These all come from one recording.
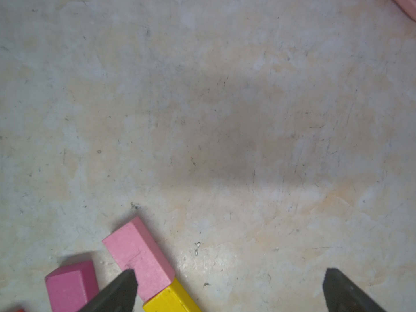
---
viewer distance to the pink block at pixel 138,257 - 15.6 centimeters.
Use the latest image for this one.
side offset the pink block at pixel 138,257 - 7.6 centimeters left.
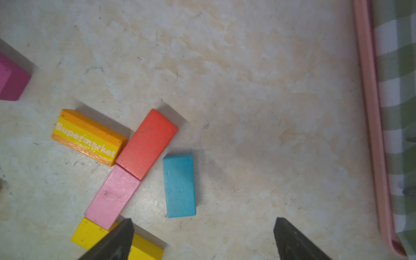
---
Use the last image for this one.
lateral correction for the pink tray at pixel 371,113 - Right.
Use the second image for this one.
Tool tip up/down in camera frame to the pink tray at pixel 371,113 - Up.
